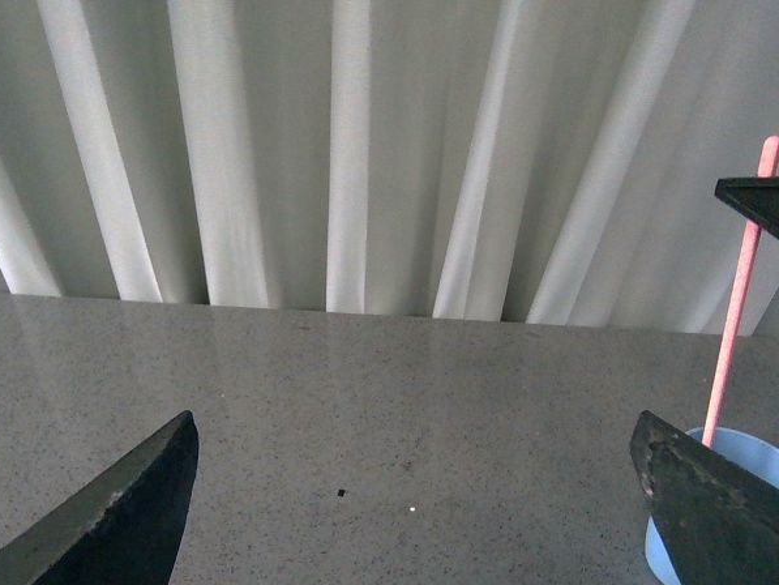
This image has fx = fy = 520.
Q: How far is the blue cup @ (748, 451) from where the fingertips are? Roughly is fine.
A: Roughly 35 centimeters.
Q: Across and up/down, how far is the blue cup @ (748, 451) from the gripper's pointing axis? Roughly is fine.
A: 25 centimeters to the right / 18 centimeters down.
